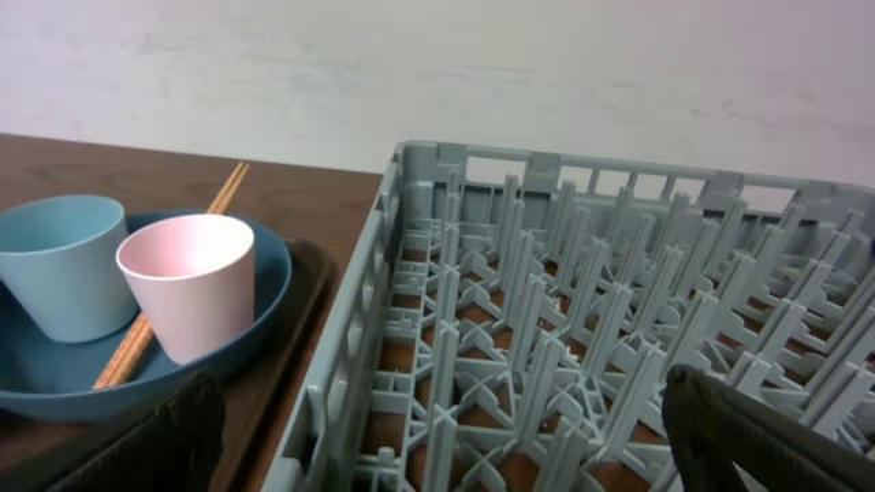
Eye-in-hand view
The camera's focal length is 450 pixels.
[request] If a spotlight crossed the photo starting at the right edge, would it light the light blue cup before or after lighting the centre?
[reply] After.
[request] If an object sitting exactly at the photo's centre swapped places with the light blue cup, which way would that object move, right or left?
[reply] Left.
